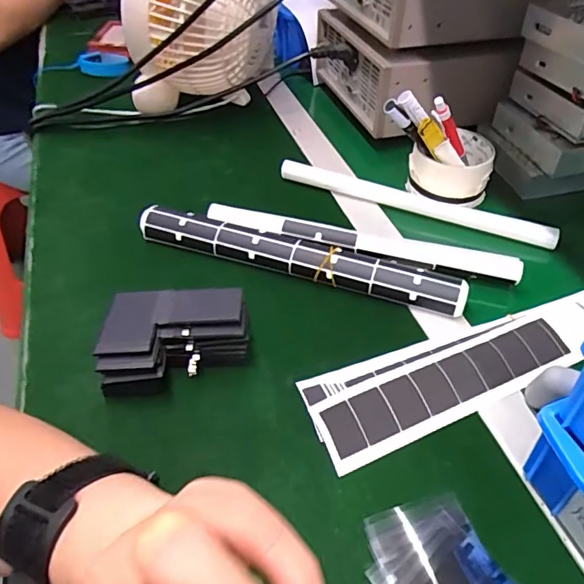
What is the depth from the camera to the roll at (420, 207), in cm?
52.6
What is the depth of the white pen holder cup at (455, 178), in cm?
55.4
